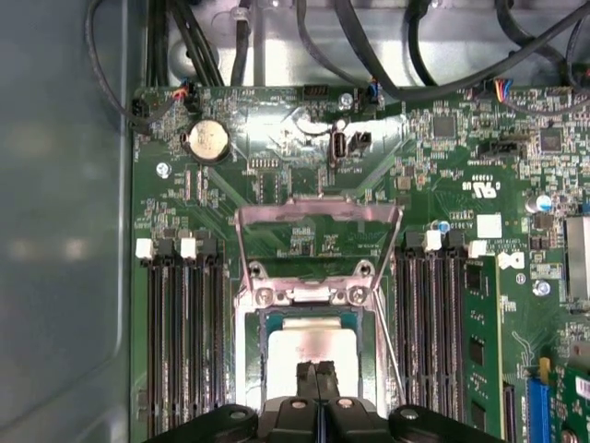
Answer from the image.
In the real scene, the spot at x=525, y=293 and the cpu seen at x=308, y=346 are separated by 0.116 meters, point to point.
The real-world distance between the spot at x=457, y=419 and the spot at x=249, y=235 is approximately 0.139 meters.
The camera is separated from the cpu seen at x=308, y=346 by 0.175 meters.
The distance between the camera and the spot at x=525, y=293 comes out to 0.188 meters.
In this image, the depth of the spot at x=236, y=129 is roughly 0.189 meters.
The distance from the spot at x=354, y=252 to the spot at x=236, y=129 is 0.087 meters.
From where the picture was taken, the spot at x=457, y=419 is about 0.181 meters away.
